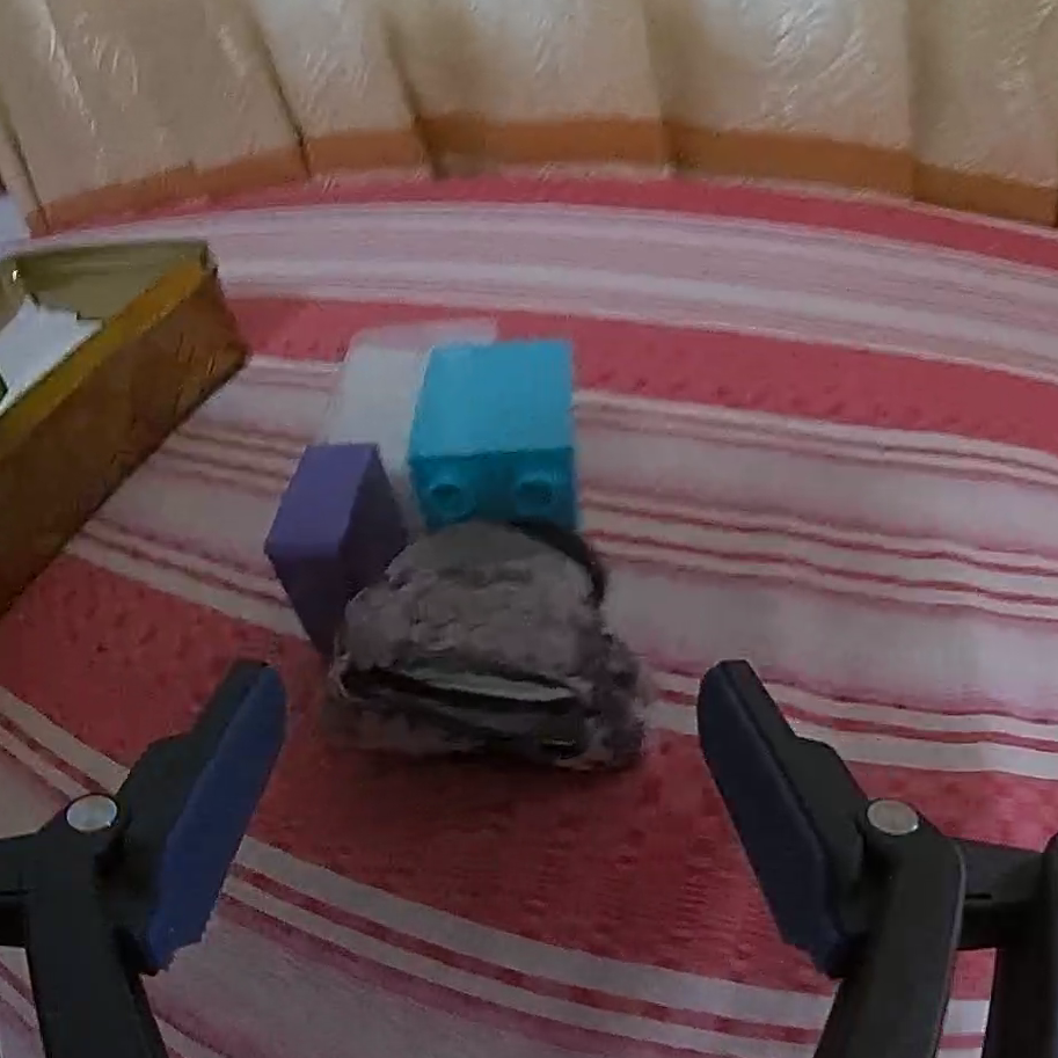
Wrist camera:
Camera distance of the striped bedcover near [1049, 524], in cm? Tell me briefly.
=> The depth is 16.9 centimeters.
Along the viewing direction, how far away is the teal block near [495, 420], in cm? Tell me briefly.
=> Approximately 13.5 centimeters.
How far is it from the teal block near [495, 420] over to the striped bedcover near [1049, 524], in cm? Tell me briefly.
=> Estimated: 17.7 centimeters.
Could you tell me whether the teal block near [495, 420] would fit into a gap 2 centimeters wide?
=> no
